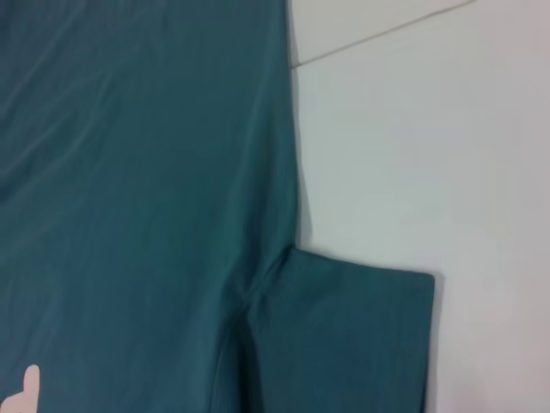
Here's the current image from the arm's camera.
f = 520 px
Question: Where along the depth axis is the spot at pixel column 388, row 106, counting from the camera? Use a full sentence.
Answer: From the viewpoint of this photo, the spot at pixel column 388, row 106 is 31.3 cm away.

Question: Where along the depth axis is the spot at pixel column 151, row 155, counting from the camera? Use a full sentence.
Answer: From the viewpoint of this photo, the spot at pixel column 151, row 155 is 38.3 cm away.

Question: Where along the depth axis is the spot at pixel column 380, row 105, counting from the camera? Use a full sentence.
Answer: From the viewpoint of this photo, the spot at pixel column 380, row 105 is 31.6 cm away.

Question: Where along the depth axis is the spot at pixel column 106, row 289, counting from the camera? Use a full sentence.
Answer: From the viewpoint of this photo, the spot at pixel column 106, row 289 is 33.9 cm away.

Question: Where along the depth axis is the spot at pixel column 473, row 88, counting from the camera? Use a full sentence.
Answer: From the viewpoint of this photo, the spot at pixel column 473, row 88 is 29.4 cm away.

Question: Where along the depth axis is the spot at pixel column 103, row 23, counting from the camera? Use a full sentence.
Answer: From the viewpoint of this photo, the spot at pixel column 103, row 23 is 49.8 cm away.

